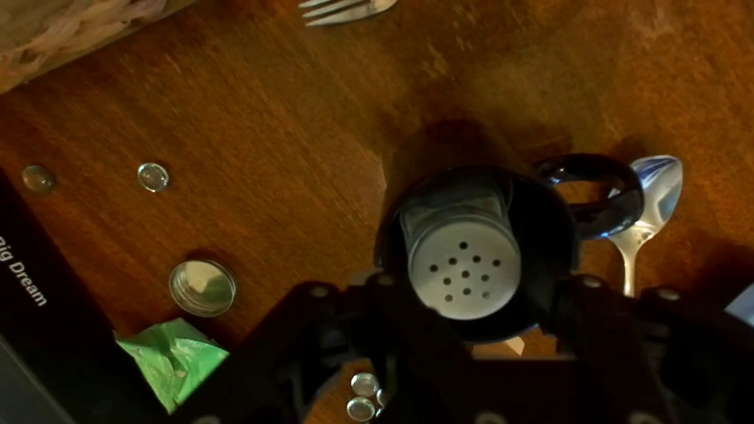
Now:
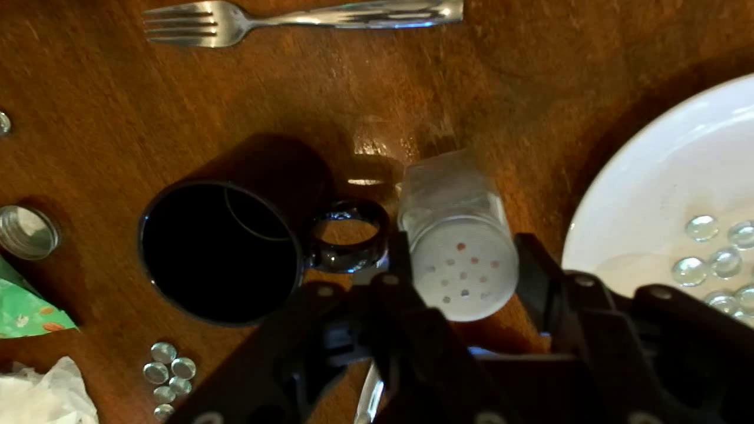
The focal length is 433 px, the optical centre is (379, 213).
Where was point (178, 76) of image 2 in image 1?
[334, 64]
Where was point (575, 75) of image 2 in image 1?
out of view
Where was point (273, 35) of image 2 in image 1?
out of view
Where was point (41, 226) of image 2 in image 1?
[214, 278]
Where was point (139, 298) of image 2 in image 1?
hidden
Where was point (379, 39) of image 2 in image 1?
out of view
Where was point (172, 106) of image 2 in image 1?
[333, 101]
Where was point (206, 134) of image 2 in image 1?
[374, 122]
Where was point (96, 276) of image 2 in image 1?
hidden
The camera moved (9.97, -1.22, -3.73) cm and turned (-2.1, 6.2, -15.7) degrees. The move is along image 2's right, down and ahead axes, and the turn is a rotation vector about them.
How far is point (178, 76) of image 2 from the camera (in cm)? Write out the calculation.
Same point in image 1: (334, 64)
Lens distortion: small
Corrected for the turn = (334, 64) rotated by (2.1, -6.2, 15.7) degrees = (331, 31)
Shift in x = 331 - 178 = 153 px
Pixels from centre = 331 - 379 = -48 px
Depth = (focal length · move right - pixels from centre · move ahead) / shift = (433 · 9.97 - (-48) · (-3.73)) / 153 = (4317.01 - 179.04) / 153 = 4137.97 / 153 = 27.0 cm
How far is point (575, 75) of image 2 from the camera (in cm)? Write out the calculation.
Same point in image 1: out of view, so can't triangulate
Depth by eye ≈ 25.3 cm
